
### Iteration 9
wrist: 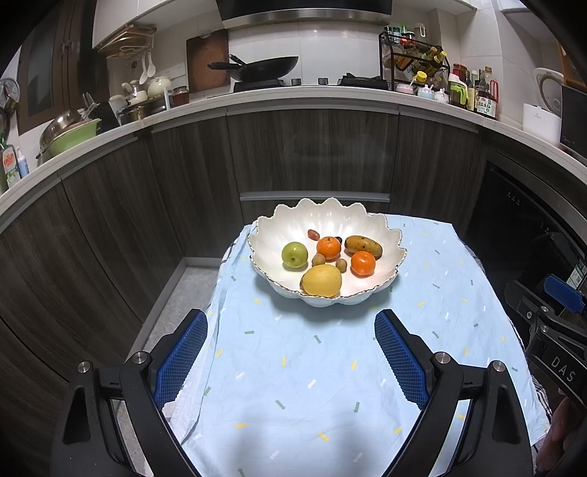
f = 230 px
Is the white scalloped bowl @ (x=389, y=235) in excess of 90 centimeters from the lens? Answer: no
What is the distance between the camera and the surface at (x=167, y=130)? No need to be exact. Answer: approx. 68 centimeters
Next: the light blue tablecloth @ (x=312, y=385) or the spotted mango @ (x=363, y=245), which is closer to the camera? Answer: the light blue tablecloth
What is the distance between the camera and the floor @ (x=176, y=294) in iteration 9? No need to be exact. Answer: approx. 102 centimeters

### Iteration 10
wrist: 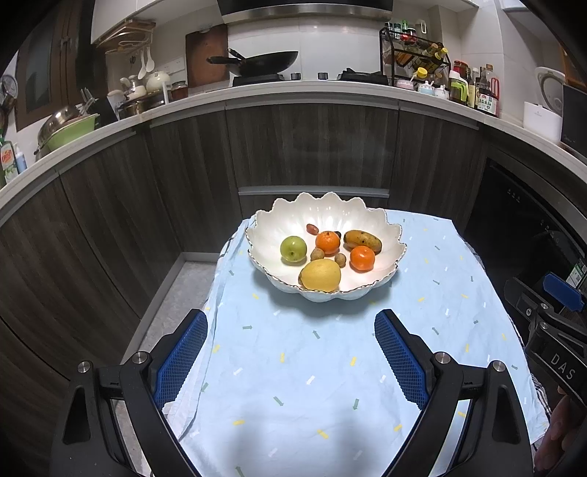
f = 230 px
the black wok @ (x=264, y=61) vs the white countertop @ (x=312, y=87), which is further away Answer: the black wok
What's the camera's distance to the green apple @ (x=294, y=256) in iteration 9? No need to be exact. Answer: approx. 40 centimeters
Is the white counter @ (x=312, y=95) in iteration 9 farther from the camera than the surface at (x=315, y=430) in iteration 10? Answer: yes
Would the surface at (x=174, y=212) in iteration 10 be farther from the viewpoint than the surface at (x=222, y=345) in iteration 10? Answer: yes
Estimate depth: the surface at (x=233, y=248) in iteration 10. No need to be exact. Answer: approx. 46 centimeters
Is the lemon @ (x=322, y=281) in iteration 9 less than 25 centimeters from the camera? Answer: no
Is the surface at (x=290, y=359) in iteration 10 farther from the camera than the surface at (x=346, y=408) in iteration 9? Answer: yes
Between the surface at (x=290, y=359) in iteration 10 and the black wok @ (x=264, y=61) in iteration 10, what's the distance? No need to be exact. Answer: approx. 98 centimeters
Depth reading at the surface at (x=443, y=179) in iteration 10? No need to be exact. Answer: approx. 70 centimeters
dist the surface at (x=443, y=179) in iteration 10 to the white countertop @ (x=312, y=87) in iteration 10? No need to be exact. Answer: approx. 59 centimeters
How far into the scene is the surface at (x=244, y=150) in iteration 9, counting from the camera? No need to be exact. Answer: approx. 73 centimeters
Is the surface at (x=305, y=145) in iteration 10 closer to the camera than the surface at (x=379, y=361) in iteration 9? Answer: no
